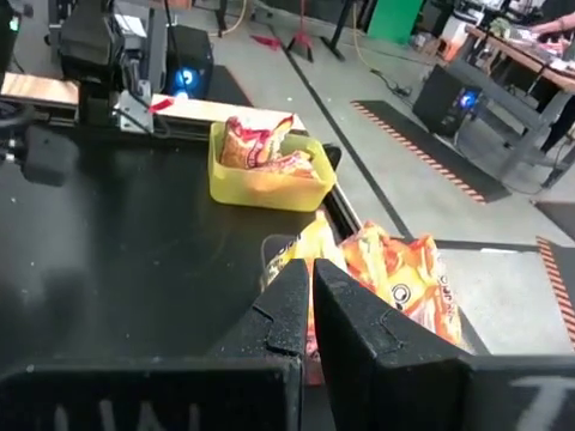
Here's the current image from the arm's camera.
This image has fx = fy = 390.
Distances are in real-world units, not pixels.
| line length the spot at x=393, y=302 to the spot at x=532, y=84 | 3.27 meters |
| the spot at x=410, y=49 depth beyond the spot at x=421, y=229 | 3.19 meters |
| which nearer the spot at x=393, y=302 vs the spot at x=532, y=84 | the spot at x=393, y=302 |
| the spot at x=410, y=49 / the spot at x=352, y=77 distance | 2.04 meters |
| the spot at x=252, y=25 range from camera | 4.23 meters |
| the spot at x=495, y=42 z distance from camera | 3.12 meters |
